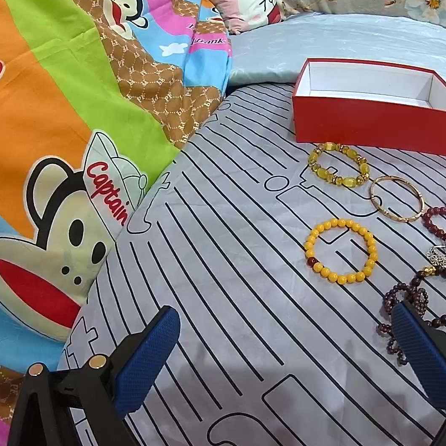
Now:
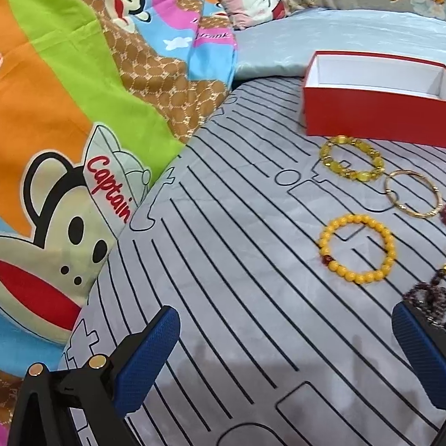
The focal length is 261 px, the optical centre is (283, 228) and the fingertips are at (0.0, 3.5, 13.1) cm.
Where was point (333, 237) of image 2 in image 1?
[318, 240]
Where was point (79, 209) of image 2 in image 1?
[79, 212]
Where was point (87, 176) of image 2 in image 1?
[87, 181]
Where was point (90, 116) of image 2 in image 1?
[89, 123]
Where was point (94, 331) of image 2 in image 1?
[94, 328]
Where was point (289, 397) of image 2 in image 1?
[274, 389]
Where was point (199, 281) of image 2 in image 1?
[193, 282]
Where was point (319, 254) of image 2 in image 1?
[304, 256]
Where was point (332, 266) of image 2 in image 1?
[317, 267]
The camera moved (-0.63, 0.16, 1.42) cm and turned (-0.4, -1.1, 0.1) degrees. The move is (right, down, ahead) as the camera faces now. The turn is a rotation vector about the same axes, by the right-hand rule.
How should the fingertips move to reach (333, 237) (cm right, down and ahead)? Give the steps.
Match in image 1: (318, 240)
Lens distortion: small
With the camera's turn undone = (318, 240) rotated by (0.4, 1.1, -0.1) degrees = (323, 238)
Parallax in x = 323 − 333 = -10 px
Pixels from centre = 323 − 283 = 40 px
Depth = (focal length × move right − pixels from centre × move ahead) / parallax = (261 × (-0.63) − 40 × 1.42) / (-10) = (-164.43 − 56.8) / (-10) = -221.23 / (-10) = 22.1 cm
Right of the camera = (x − centre x) × depth / focal length = (333 − 283) × 22.1 / 261 = 4.2 cm
Down from the camera = (y − centre y) × depth / focal length = (237 − 228) × 22.1 / 261 = 0.8 cm
Offset = (right, down, depth) − fingertips = (4.2, 0.8, 22.1) − (0.0, 3.5, 13.1) = (4.2, -2.7, 9.0) cm
Would the fingertips close on that exact spot? no
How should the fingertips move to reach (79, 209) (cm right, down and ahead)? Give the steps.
Match in image 1: (79, 212)
Lens distortion: too large to triangulate
Depth ≈ 19.5 cm
Right of the camera ≈ -19.8 cm
Down from the camera ≈ -1.9 cm
Offset = (right, down, depth) − fingertips = (-19.8, -1.9, 19.5) − (0.0, 3.5, 13.1) = (-19.8, -5.4, 6.4) cm
Would the fingertips close on that exact spot? no
